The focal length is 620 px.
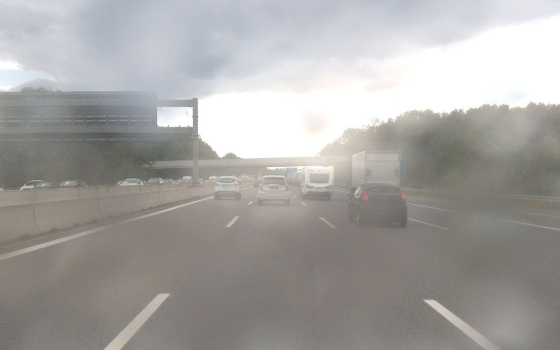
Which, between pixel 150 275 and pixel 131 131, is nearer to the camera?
pixel 150 275

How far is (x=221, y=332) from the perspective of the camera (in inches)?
248

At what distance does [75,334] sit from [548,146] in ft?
243

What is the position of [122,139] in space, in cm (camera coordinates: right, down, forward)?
(-1772, -387, 6994)

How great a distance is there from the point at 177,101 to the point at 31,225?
54009 millimetres

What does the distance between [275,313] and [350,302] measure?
3.66 ft

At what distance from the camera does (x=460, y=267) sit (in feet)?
36.1

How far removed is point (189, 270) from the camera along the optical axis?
1052 cm

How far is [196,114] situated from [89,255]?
5751 centimetres

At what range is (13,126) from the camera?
71.2 meters

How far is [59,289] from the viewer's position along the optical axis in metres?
8.44

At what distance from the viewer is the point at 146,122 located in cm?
7114

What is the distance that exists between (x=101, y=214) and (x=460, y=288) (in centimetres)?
1620

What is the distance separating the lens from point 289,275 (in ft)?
32.6

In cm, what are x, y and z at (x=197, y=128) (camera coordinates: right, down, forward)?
(-922, -493, 6900)

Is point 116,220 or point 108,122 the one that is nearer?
point 116,220

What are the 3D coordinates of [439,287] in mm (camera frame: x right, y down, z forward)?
(2367, 1584, 9145)

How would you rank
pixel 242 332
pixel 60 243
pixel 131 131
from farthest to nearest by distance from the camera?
pixel 131 131 > pixel 60 243 > pixel 242 332

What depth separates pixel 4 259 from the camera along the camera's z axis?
11.5 metres

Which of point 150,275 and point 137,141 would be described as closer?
point 150,275

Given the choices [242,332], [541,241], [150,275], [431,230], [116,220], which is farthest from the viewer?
[116,220]

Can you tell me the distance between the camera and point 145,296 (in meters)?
7.88

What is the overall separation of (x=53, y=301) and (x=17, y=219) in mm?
8372
